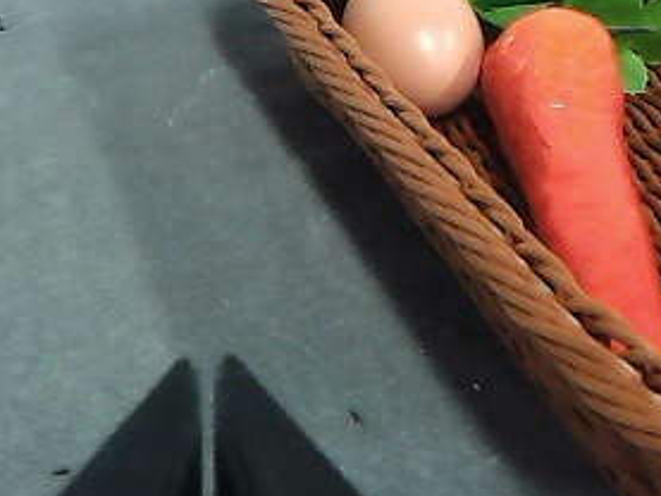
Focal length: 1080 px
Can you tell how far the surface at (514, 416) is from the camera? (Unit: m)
Roughly 0.288 m

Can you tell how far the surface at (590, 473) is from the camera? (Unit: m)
Roughly 0.274 m

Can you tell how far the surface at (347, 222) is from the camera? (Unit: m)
Roughly 0.348 m

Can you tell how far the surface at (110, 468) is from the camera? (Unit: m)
Roughly 0.096 m

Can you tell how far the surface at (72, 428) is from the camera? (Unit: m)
Roughly 0.284 m

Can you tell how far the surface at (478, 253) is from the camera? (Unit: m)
Roughly 0.239 m

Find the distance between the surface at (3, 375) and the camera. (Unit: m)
Roughly 0.298 m

